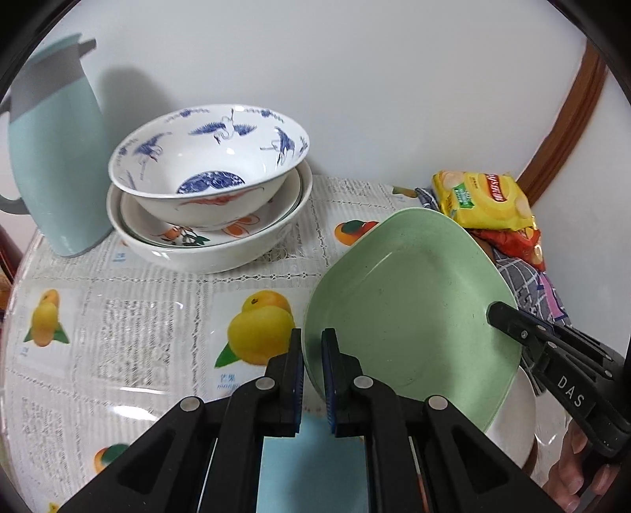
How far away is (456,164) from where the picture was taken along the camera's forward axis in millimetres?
364

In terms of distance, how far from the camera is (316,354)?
113 millimetres

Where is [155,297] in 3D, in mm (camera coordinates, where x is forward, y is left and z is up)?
(184, 140, -20)

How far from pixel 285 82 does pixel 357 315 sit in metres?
0.27

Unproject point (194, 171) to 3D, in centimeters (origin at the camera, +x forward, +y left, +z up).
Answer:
(23.1, 13.1, 11.6)

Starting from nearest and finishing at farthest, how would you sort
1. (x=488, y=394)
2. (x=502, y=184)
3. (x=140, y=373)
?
(x=488, y=394) < (x=140, y=373) < (x=502, y=184)

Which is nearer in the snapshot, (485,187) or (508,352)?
(508,352)

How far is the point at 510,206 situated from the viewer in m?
0.27

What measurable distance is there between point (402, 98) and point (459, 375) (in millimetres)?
339

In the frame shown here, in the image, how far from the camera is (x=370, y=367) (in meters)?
0.13

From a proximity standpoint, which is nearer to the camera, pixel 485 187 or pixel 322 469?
pixel 322 469

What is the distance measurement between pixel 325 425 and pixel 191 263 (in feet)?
0.48

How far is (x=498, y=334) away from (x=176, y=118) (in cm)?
36.2

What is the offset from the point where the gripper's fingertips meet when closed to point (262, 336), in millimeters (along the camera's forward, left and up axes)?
(54, 39, -14)

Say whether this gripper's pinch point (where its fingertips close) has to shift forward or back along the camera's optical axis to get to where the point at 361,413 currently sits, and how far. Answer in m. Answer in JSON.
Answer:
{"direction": "back", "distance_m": 0.063}

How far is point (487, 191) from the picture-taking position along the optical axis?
0.29m

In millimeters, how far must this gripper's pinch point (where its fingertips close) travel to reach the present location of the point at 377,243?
70

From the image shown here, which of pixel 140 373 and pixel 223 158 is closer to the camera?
pixel 140 373

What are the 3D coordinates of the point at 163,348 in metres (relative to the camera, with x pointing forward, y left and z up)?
(0.163, 0.119, -0.059)

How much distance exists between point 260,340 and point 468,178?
36.7 centimetres

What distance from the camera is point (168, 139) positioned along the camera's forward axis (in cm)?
19.9

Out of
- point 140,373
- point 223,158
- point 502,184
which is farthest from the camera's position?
point 502,184

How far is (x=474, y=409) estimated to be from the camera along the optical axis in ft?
0.38

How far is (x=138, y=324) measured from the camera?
16.7 centimetres

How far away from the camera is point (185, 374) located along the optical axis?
15.7 cm

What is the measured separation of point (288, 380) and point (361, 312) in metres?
0.07

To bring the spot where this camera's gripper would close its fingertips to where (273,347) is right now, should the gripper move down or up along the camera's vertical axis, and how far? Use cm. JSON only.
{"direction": "down", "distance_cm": 2.2}
